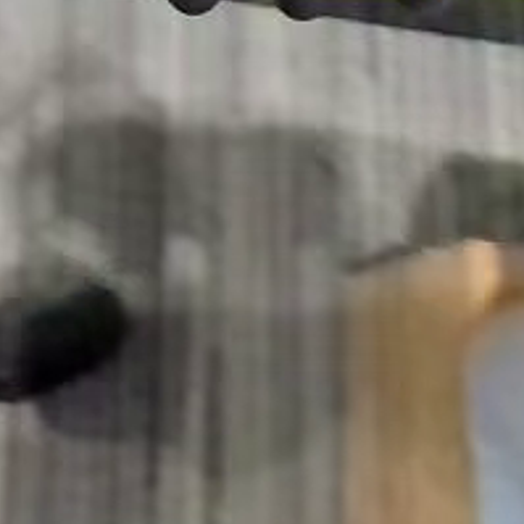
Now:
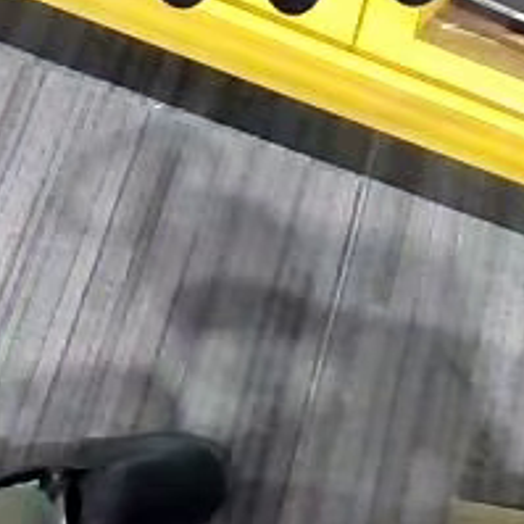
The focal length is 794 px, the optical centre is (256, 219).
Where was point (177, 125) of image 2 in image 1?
out of view
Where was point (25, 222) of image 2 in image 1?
out of view
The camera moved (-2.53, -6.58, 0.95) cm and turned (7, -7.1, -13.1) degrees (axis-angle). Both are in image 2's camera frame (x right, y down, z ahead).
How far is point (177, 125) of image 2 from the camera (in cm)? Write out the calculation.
Match in image 1: out of view, so can't triangulate
Estimated depth ≈ 63.2 cm
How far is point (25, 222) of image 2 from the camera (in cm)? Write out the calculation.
Match in image 1: out of view, so can't triangulate
Estimated depth ≈ 59.2 cm
